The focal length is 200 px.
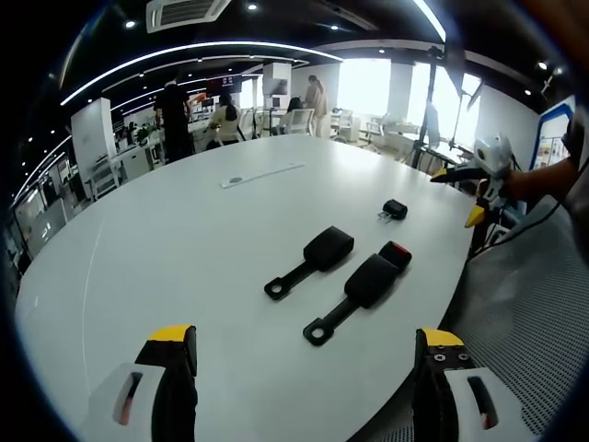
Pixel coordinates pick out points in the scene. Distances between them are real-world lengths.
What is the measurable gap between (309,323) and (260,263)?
0.119 m

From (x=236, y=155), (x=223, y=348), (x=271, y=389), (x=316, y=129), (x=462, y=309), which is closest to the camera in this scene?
(x=271, y=389)

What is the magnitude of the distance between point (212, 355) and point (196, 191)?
44.6 cm

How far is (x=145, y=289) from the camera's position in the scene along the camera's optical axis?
0.736 ft

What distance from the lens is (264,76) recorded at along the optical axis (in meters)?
3.408

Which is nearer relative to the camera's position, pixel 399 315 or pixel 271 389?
pixel 271 389

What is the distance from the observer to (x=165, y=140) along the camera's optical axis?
1.654m

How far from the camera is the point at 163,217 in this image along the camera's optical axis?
37.2cm

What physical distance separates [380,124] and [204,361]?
456.7 centimetres

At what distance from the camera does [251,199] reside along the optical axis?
43.7 cm

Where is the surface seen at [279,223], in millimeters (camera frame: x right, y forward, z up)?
(-48, 369, 24)

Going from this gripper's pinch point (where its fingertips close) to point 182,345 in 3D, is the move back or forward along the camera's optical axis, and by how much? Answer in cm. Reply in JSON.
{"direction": "back", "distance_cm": 4.6}

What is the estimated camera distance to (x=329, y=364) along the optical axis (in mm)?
178

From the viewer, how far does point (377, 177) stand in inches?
22.81

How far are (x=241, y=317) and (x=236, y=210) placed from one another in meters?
0.249

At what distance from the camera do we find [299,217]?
1.258 ft

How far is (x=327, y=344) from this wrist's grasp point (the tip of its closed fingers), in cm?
10.6

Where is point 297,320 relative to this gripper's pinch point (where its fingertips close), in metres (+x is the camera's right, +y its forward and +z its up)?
(-0.012, 0.104, -0.044)

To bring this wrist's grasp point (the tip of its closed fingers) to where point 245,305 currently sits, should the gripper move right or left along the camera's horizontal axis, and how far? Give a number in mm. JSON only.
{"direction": "left", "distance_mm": 80}

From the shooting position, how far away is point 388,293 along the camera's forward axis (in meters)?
0.251

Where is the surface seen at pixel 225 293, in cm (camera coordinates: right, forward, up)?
(-10.9, 24.3, -7.8)

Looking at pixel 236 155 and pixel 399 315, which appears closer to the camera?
pixel 399 315

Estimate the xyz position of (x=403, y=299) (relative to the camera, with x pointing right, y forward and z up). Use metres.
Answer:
(0.140, 0.242, -0.091)

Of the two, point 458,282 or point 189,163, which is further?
point 189,163

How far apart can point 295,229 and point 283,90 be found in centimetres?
397.8

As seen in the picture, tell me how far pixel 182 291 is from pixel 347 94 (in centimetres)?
526.6

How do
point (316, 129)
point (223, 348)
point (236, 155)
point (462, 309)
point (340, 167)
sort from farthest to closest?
point (316, 129) > point (236, 155) > point (340, 167) > point (462, 309) > point (223, 348)
